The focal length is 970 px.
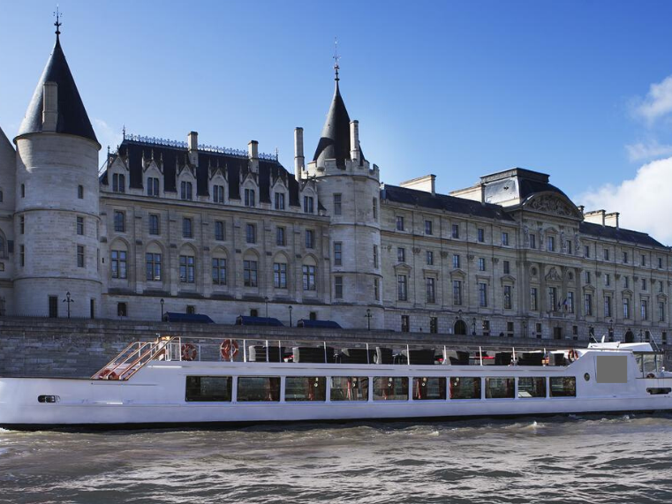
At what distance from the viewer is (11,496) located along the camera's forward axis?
2091cm

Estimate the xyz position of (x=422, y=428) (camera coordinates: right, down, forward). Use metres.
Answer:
(3.07, 6.26, 34.44)

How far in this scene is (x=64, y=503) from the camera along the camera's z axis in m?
20.2

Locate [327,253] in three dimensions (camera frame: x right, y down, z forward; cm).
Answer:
(-63, 13, 6916)

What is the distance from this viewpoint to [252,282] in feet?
216

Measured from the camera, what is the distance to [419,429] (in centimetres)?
3419

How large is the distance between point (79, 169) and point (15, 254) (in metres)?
6.07

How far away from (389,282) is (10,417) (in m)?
46.7

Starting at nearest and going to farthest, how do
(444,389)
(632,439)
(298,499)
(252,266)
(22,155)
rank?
(298,499)
(632,439)
(444,389)
(22,155)
(252,266)

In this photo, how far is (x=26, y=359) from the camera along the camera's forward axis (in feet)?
156

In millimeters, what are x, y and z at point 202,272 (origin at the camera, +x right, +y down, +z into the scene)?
(-8653, 1318, 63369)

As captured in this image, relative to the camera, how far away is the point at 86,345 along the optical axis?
49424mm

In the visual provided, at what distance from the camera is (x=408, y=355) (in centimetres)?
3632

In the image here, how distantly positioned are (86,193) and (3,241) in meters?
5.37

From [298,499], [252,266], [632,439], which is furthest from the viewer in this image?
[252,266]

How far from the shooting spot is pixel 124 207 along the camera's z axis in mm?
61066

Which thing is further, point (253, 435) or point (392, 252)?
point (392, 252)

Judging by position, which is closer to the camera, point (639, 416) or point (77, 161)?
point (639, 416)

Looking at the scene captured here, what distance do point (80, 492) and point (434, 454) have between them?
10293 millimetres

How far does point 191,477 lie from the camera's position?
75.4 ft

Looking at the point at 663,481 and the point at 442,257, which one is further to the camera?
the point at 442,257

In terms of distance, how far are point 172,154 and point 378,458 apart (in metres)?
42.6

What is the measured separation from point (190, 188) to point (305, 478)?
43.0 metres
